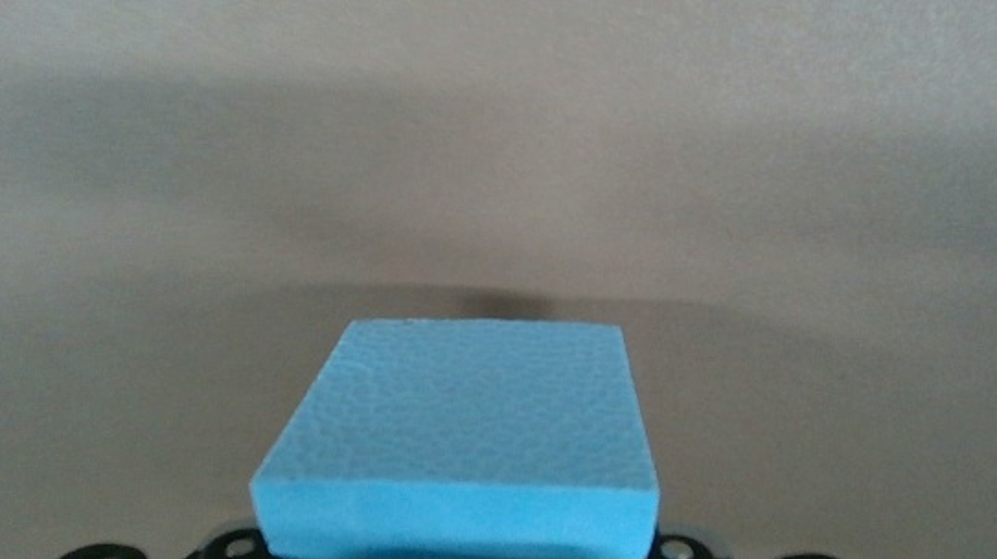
Is the blue block at <466, 438>'s width bigger than 0.1 meters? Yes or no?
No.
